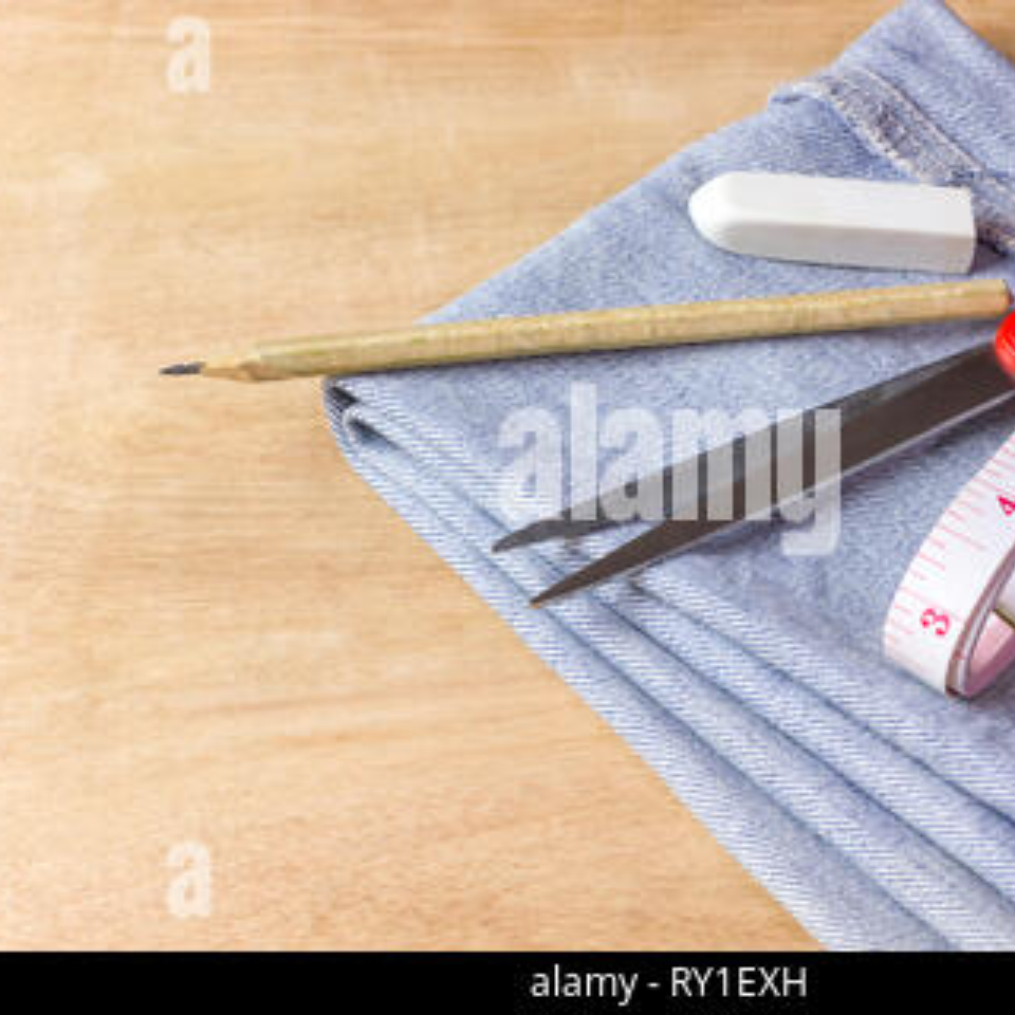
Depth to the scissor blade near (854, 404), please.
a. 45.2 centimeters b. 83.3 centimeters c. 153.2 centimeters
a
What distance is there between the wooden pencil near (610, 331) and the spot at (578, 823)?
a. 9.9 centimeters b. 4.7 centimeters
a
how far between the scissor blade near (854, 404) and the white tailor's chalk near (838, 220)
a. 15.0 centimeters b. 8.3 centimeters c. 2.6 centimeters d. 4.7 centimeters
d
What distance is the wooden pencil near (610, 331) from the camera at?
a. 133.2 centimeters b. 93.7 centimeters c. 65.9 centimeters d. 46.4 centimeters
d
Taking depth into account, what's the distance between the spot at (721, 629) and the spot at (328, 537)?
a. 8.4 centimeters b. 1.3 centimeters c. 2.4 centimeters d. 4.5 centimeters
a
